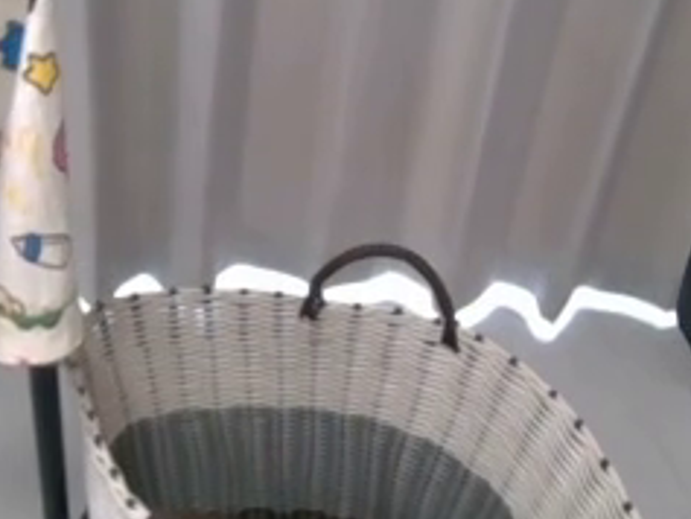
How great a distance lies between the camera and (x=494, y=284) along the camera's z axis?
5.907 ft

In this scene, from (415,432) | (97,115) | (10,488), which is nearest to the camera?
(415,432)

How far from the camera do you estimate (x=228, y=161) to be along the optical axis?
1.564 metres

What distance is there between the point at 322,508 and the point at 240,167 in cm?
69.5

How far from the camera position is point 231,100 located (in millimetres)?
1496

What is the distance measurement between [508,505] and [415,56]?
0.812 meters

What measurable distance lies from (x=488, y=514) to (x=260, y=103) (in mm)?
809

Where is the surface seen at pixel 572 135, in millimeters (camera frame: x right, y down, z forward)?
(375, -209, 1623)

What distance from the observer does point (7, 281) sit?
0.598 m

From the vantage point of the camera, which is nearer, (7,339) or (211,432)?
(7,339)

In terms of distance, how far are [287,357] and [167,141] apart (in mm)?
682

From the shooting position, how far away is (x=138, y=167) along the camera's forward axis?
1.541 metres

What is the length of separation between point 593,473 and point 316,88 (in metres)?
0.873

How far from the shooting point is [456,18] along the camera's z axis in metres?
1.464

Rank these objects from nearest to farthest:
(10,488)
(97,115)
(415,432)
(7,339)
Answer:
(7,339) → (415,432) → (10,488) → (97,115)

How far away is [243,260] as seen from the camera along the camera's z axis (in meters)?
1.691

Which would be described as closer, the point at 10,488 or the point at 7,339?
the point at 7,339

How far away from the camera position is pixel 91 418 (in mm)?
771

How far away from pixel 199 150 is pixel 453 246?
0.504 metres

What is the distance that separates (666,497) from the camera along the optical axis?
4.733ft

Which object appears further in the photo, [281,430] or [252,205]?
[252,205]

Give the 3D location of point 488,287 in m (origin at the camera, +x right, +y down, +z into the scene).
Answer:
(0.261, 0.052, 1.804)

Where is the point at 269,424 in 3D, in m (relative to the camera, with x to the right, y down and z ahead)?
(-0.084, 0.174, 0.993)
